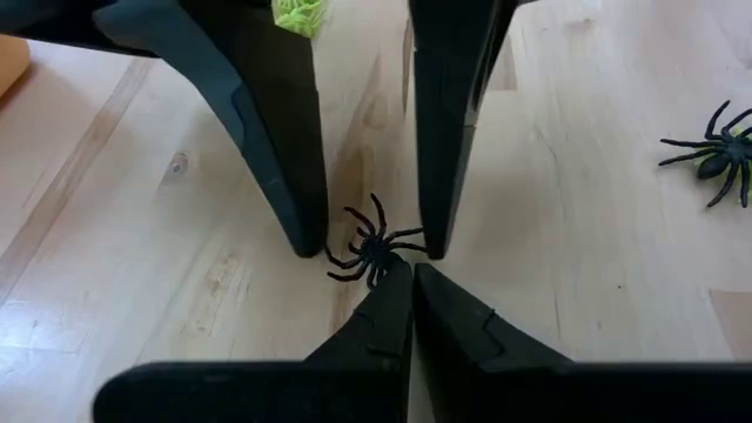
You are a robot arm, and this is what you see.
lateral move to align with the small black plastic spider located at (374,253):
left: 1 centimeter
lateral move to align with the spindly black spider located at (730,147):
right: 10 centimeters
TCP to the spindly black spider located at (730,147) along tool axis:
2 centimeters
